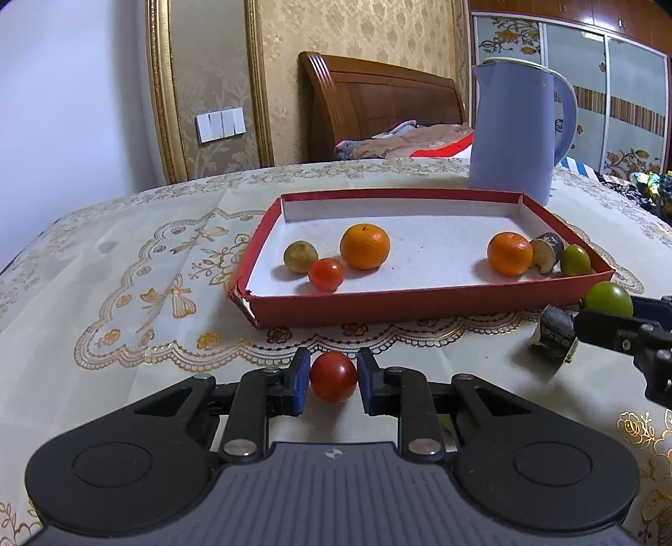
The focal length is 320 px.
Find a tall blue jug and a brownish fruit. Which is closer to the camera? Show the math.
Tall blue jug: pixel (515, 126), depth ≈ 36.4 cm
Brownish fruit: pixel (300, 256), depth ≈ 25.7 cm
Depths: 25.7 < 36.4
Closer: brownish fruit
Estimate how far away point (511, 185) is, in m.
0.405
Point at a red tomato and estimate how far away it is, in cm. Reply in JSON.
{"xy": [333, 377], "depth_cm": 13.2}
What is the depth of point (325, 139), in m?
1.156
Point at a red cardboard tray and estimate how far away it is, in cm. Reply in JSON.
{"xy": [420, 300], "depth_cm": 20.0}
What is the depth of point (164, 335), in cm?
21.0
